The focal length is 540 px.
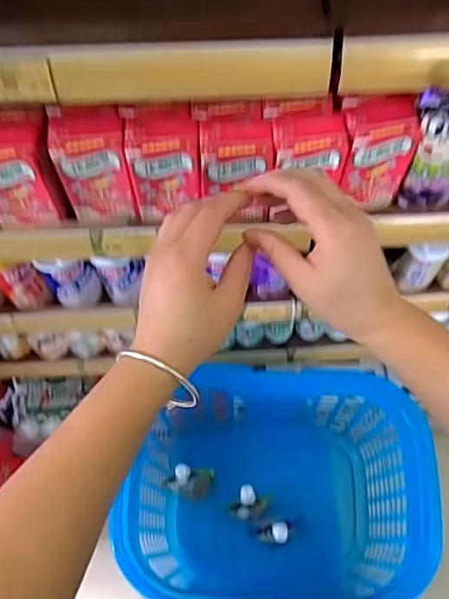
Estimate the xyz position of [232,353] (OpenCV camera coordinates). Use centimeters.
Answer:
(1.5, 9.5, 92.9)

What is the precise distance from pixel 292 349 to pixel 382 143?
506 millimetres

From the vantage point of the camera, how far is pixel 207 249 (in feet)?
1.230

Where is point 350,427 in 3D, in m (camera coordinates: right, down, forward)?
(0.215, 0.217, 0.887)

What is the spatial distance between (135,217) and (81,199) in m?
0.056

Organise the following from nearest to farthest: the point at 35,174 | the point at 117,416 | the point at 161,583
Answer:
the point at 117,416
the point at 35,174
the point at 161,583

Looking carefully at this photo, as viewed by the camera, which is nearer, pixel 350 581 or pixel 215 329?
pixel 215 329

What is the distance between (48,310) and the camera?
0.781 meters

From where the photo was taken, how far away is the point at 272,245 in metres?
0.385

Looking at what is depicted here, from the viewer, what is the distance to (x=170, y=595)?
654mm

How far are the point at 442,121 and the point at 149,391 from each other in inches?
13.49

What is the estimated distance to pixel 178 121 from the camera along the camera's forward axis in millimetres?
498

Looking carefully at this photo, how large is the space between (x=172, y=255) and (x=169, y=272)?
0.46 inches

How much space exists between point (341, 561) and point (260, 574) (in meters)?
0.140

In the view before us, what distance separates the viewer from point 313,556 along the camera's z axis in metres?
0.894

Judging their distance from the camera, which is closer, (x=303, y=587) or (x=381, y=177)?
(x=381, y=177)

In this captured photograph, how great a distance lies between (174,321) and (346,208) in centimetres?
13.9

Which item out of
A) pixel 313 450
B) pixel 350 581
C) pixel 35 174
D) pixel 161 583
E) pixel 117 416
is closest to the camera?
pixel 117 416

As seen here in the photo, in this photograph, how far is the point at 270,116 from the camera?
499 millimetres

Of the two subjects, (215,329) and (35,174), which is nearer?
(215,329)

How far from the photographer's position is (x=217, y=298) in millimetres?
373

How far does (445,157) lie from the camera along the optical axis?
0.499 metres

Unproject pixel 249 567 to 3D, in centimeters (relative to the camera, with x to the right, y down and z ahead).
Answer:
(4.3, 46.3, 89.1)
